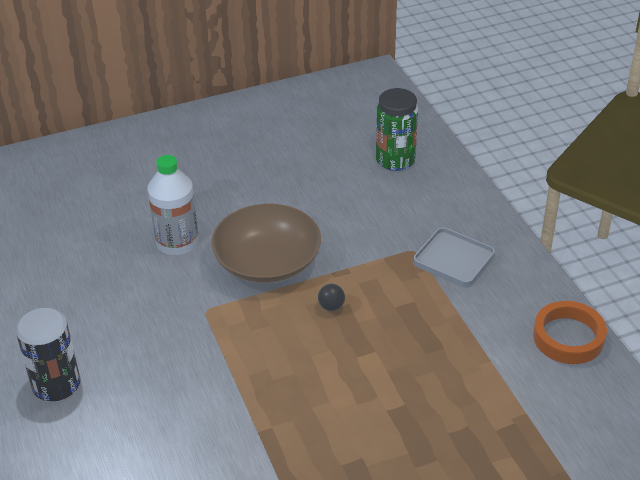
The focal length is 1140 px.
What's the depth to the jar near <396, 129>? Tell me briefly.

That's 1.83 m.

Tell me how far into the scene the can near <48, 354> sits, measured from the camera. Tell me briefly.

About 1.48 m from the camera.

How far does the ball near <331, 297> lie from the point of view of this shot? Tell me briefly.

The ball near <331, 297> sits about 1.63 m away.

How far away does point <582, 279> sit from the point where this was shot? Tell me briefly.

It's about 2.92 m away.

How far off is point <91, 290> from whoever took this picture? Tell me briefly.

The depth is 1.70 m.

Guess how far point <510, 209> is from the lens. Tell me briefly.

That's 1.82 m.

